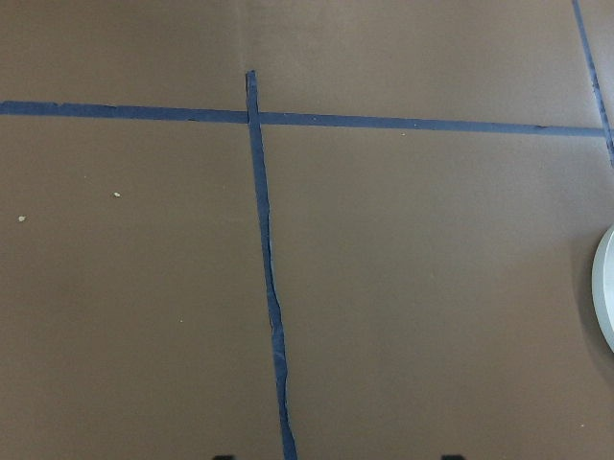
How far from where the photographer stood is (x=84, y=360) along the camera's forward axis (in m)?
0.28

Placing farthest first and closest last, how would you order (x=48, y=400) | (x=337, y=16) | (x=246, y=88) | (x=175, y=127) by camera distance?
(x=337, y=16)
(x=246, y=88)
(x=175, y=127)
(x=48, y=400)

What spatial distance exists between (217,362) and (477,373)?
217mm

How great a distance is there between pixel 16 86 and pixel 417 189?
0.31m

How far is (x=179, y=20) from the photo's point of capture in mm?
340

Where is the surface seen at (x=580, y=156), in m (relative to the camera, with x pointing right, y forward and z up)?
(0.287, 0.468, 0.080)

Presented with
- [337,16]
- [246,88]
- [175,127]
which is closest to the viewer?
[175,127]

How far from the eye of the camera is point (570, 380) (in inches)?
16.01

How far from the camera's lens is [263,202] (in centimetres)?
33.6

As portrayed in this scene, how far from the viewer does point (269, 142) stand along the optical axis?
347 millimetres

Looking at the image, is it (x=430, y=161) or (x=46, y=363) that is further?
(x=430, y=161)

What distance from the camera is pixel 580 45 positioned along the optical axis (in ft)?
1.65

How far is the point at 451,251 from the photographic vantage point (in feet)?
1.27

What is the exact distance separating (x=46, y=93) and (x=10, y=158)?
0.05 metres

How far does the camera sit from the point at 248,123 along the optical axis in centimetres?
34.4

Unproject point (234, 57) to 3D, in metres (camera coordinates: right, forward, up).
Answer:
(-0.057, 0.350, 0.138)

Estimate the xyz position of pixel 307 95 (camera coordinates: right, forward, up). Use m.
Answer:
(0.000, 0.367, 0.113)

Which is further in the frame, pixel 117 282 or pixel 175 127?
pixel 175 127

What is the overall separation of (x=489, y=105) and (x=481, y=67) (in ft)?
0.13

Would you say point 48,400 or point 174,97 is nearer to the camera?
point 48,400

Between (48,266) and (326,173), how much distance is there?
0.21m

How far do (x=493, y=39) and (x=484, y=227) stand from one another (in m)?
0.20

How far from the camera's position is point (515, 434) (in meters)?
0.38
